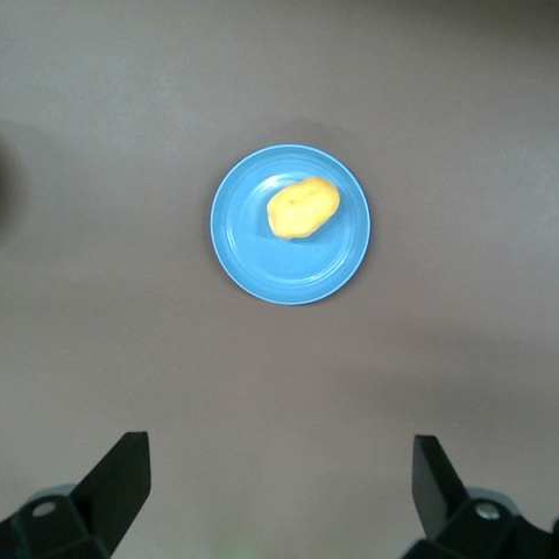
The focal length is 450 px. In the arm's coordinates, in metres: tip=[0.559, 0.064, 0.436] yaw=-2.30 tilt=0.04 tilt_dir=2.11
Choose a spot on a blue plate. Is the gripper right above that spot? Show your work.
Blue plate: at (297, 270)
Where the gripper would land: (307, 276)
Error right in the image ≈ -0.012 m
Error up in the image ≈ 0.008 m
Image right, in the arm's axes = (cos(yaw), sin(yaw)) = (cos(-2.30), sin(-2.30)) = (-0.666, -0.746)
Image up, in the arm's axes = (-sin(yaw), cos(yaw)) = (0.746, -0.666)
Move = error right × image right + error up × image up = -0.012 × (-0.666, -0.746) + 0.008 × (0.746, -0.666) = (0.014, 0.004) m
Goal = tip + move = (0.559, 0.064) + (0.014, 0.004) = (0.573, 0.068) m
Length of the move = √(0.014² + 0.004²) = 0.015 m
Lined up (within 0.02 m)? 0.015 < 0.02, so yes
